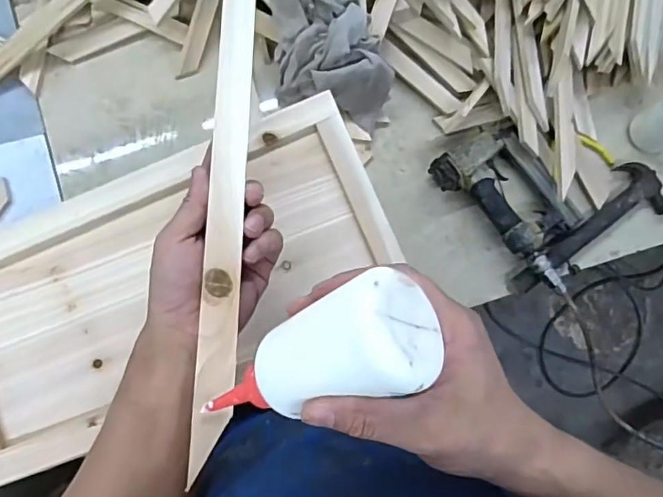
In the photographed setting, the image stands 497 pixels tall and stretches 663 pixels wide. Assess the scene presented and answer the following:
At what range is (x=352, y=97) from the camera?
715mm

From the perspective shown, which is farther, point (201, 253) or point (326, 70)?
point (326, 70)

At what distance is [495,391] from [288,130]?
0.348 meters

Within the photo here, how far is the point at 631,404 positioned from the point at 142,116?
1321 millimetres

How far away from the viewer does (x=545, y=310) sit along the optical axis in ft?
4.647

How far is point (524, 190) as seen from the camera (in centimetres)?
76.3

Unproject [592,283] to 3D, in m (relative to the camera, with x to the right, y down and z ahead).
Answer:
(0.707, 0.094, 1.420)

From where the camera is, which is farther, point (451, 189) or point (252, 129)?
point (451, 189)

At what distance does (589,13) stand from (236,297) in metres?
0.657

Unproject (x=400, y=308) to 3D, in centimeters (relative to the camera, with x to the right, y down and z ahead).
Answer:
(3.3, 2.9, 25.6)

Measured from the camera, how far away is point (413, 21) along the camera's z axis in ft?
2.463

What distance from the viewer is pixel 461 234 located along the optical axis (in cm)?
76.0

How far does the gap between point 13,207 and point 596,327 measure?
136.6 cm

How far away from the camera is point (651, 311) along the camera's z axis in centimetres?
144.2

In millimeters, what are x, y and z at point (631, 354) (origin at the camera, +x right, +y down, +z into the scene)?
(807, 287, 1409)

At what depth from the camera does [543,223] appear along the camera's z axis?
72.9 centimetres

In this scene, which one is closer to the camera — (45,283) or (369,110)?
(45,283)

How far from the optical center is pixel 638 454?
1.207m

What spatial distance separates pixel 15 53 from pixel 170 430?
1.992 ft

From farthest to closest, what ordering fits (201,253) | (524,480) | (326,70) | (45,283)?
(326,70) > (45,283) > (201,253) > (524,480)

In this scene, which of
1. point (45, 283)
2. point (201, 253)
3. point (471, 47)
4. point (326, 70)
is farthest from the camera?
point (471, 47)

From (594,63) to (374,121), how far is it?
0.333 meters

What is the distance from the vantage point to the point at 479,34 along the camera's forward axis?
2.407ft
